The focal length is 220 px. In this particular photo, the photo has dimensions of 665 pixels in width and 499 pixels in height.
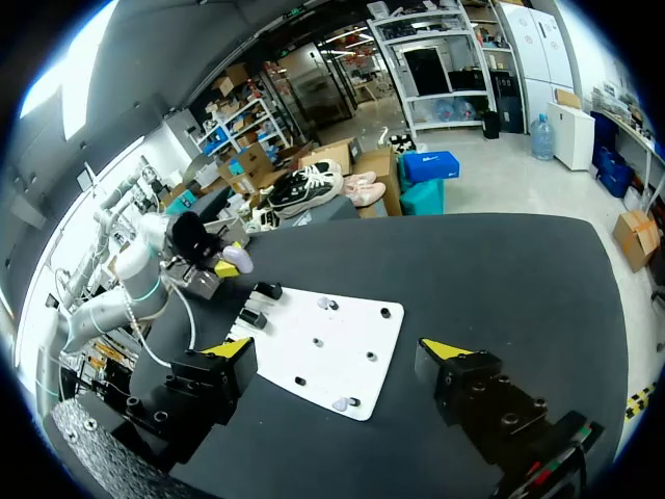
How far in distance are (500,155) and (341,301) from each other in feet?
7.934

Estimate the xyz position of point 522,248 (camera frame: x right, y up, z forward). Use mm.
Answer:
(286, 19, 250)

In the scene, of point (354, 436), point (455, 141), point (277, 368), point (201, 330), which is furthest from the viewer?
point (455, 141)

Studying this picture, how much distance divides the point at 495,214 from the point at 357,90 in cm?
602.1

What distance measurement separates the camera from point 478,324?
221 millimetres

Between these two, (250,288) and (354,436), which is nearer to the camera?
(354,436)

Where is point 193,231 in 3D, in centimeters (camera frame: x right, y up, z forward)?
(-25.9, 5.4, 33.3)

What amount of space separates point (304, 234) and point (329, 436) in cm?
40.7

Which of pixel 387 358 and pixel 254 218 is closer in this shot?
pixel 387 358

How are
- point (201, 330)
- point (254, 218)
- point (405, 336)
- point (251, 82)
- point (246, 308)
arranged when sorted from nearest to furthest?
1. point (405, 336)
2. point (246, 308)
3. point (201, 330)
4. point (254, 218)
5. point (251, 82)

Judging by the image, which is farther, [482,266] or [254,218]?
[254,218]

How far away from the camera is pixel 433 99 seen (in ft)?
6.929

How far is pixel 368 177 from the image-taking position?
984 mm

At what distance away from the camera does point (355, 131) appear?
11.795ft

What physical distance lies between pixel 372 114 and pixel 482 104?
9.115 feet

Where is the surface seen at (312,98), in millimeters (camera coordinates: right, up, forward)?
(-588, 3863, 4133)

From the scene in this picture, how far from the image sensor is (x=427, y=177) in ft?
3.835

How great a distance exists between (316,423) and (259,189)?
2757 millimetres

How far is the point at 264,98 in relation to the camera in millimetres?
2600

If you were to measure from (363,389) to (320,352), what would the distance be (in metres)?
0.080

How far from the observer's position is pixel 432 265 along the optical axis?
30.7 centimetres

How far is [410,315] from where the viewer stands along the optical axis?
0.271 meters

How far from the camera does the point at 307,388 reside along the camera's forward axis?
0.250m
